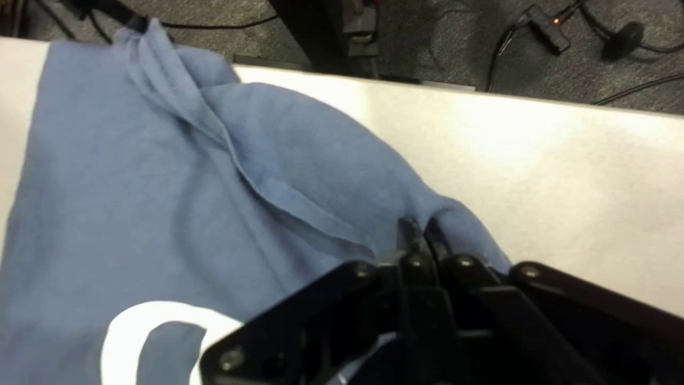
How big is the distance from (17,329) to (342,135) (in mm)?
326

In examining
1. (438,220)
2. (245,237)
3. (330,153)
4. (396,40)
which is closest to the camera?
(438,220)

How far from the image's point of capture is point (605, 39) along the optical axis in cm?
96.3

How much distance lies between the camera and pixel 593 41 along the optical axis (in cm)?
97.0

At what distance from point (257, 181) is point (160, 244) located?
0.347 feet

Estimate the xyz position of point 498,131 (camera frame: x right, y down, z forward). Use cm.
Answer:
(10.8, -4.3, 27.4)

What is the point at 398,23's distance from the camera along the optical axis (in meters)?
1.04

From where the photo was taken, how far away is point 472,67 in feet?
3.34

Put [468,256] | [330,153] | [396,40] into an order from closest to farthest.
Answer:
[468,256] < [330,153] < [396,40]

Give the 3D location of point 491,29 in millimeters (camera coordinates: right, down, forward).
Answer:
(380, -422, 1008)

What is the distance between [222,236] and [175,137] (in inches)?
3.41

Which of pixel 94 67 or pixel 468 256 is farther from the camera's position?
pixel 94 67

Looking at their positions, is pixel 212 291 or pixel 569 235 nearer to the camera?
pixel 569 235

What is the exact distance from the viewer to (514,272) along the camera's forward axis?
4.78 inches

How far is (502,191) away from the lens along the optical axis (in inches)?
10.80

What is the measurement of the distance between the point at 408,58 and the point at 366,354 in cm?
102.3

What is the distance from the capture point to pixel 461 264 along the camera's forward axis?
12.5cm

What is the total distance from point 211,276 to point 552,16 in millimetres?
1031

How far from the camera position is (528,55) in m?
0.99

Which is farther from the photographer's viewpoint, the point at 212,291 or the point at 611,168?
the point at 212,291

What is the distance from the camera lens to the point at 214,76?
0.973ft

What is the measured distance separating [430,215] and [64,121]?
320 mm

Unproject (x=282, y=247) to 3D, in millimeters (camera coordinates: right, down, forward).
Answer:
(-45, 40, 289)
